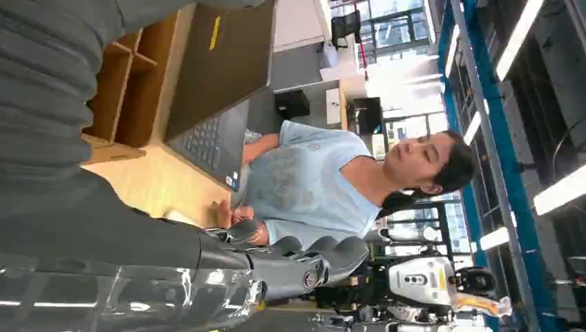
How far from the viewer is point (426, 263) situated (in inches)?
72.93

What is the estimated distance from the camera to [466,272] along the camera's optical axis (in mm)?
1829

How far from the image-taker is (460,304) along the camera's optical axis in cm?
172.2

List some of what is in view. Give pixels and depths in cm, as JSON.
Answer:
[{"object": "person", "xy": [311, 180], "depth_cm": 91.8}]

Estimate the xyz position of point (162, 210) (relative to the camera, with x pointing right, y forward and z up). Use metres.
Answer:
(-0.216, 0.491, -0.070)

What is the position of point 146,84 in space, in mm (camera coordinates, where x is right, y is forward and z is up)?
(-155, 316, 89)

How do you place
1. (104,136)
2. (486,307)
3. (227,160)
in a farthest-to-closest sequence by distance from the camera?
(486,307)
(227,160)
(104,136)

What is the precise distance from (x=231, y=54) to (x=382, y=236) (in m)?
1.880

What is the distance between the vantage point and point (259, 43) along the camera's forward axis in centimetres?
38.6

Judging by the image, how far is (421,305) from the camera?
1817 mm

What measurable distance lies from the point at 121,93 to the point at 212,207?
0.382 m

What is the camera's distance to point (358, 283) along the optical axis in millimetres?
2033

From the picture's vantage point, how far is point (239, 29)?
17.13 inches

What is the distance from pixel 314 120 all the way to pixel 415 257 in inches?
75.69

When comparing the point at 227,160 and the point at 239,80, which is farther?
the point at 227,160

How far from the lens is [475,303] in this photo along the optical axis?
5.537ft

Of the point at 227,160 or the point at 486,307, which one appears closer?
the point at 227,160

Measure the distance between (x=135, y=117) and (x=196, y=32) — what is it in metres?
0.297
